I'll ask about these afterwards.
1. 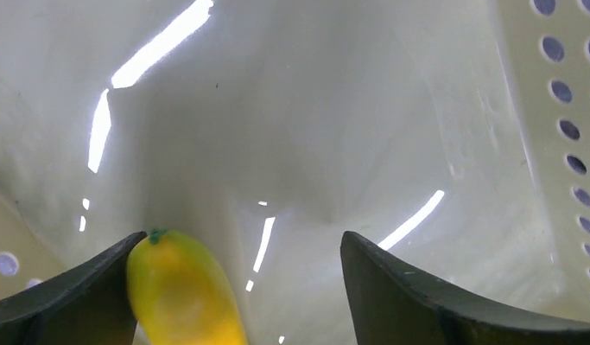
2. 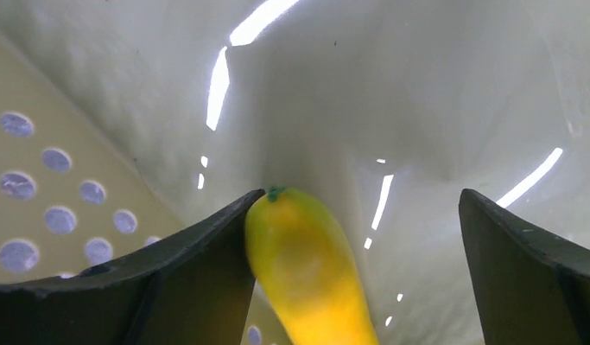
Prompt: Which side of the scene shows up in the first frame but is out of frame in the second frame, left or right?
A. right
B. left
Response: A

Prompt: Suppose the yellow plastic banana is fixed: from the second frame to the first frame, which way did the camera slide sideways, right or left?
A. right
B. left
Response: A

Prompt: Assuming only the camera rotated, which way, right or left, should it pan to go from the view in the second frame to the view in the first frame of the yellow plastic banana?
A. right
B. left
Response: A

